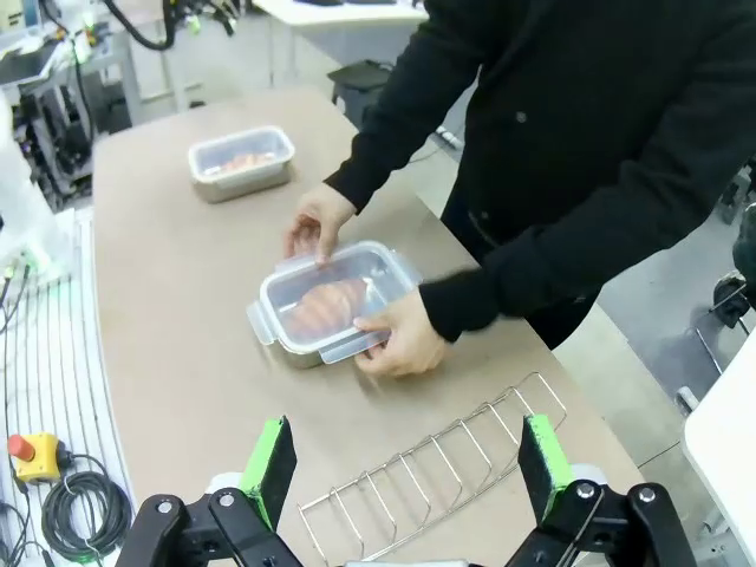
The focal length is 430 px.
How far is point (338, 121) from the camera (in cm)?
94.2
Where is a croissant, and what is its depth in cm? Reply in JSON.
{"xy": [326, 310], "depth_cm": 55.2}
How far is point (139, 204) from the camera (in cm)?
72.5
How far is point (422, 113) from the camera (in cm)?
56.2
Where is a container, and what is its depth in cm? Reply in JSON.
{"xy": [232, 165], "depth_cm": 72.6}
